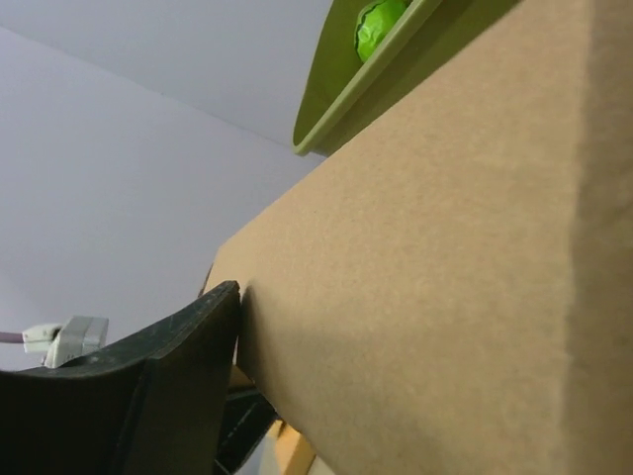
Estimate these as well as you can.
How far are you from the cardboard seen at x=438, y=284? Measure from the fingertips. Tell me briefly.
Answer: Distance is 0.087 m.
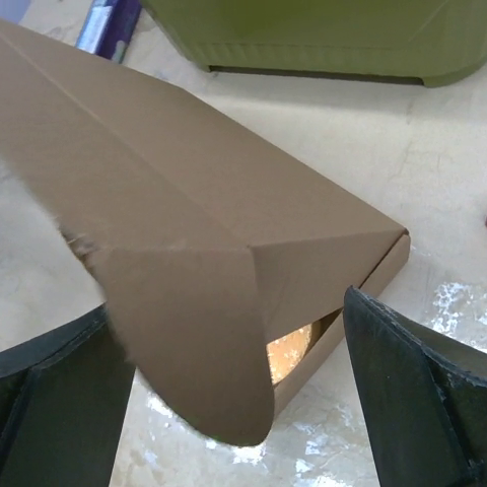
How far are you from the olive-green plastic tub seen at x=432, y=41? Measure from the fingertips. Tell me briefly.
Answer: Distance is 0.271 m.
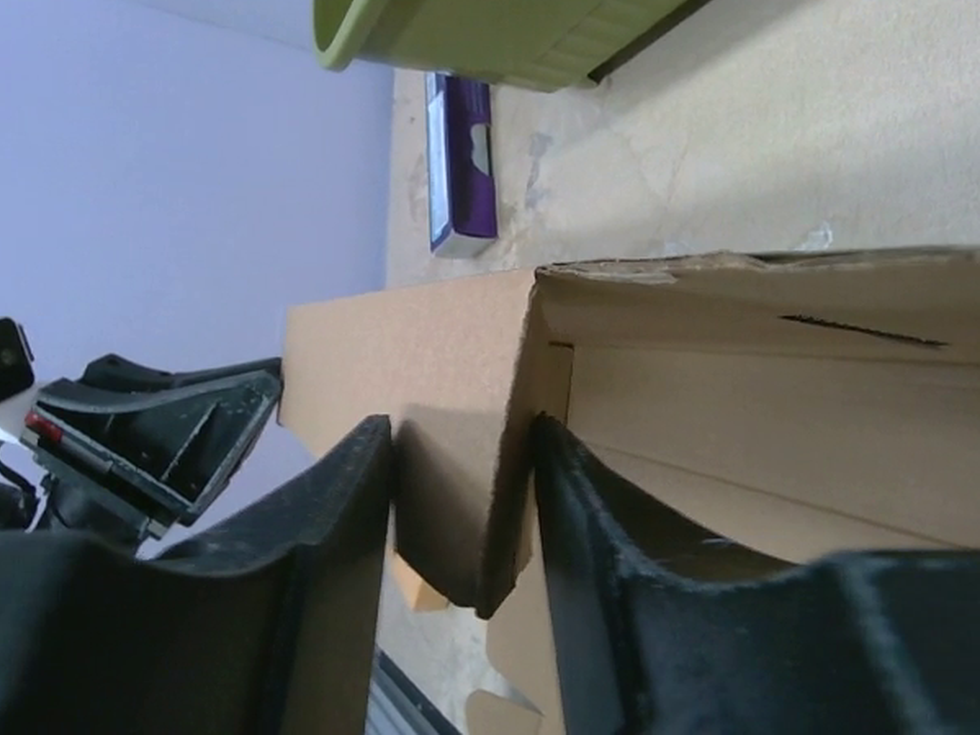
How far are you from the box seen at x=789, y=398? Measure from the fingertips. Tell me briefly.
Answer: Distance is 0.178 m.
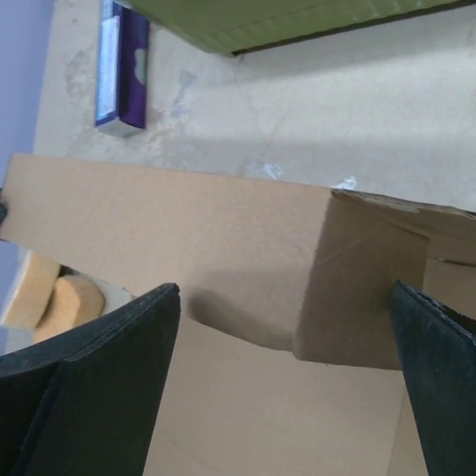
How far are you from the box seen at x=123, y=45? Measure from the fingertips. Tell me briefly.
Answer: Distance is 0.444 m.
